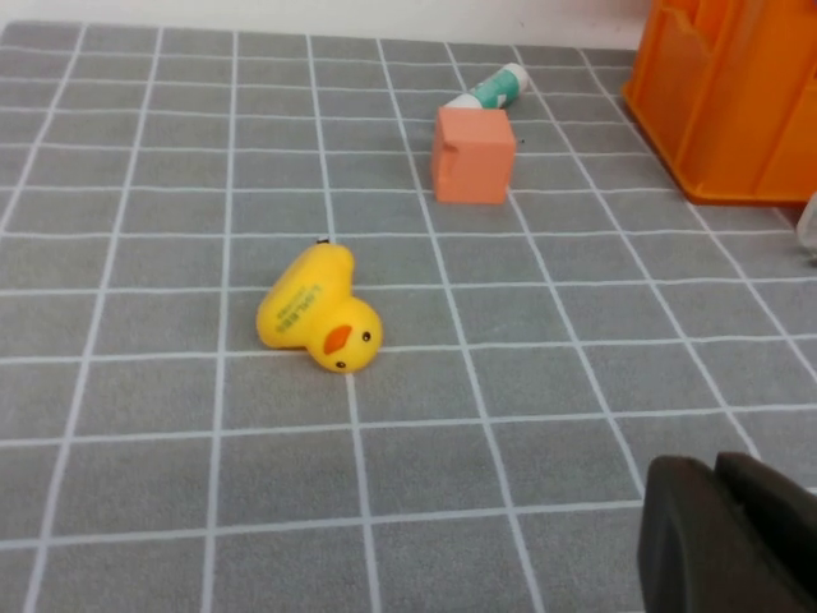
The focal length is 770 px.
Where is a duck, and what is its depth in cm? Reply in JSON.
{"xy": [310, 312], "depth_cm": 29.1}
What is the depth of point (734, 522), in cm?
8.9
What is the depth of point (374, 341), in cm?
30.0
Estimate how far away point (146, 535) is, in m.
0.24
